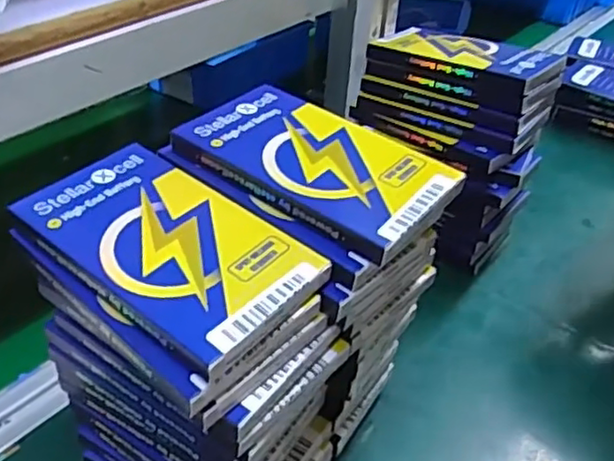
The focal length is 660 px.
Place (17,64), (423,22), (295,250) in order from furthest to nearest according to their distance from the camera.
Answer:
(423,22), (17,64), (295,250)

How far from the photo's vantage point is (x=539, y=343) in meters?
0.491

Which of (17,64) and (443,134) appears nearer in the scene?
(17,64)

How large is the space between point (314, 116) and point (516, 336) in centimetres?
24.6

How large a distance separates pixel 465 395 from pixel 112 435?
23.4 cm

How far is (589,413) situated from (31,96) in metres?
0.408

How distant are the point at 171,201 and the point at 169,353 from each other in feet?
0.271

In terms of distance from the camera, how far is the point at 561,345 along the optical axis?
48.6 cm

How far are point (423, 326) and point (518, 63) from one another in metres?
0.208

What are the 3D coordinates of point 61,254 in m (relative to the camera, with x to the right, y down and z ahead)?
(-0.110, 0.011, 0.293)

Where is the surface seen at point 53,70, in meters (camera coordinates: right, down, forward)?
(-0.142, -0.090, 0.367)

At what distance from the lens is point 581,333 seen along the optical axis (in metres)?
0.493

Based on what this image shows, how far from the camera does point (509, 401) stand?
1.492 ft

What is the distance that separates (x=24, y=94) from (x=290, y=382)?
214mm

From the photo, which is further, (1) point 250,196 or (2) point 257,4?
(2) point 257,4

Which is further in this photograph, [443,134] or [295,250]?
[443,134]

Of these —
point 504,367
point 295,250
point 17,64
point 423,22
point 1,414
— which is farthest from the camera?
point 423,22

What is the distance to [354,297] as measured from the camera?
0.996ft

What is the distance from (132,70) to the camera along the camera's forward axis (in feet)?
1.366

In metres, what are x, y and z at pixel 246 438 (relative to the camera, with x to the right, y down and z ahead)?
(-0.026, 0.089, 0.284)

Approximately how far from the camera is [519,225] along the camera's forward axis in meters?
0.628

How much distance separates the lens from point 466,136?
0.504 metres

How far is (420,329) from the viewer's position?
0.504 metres
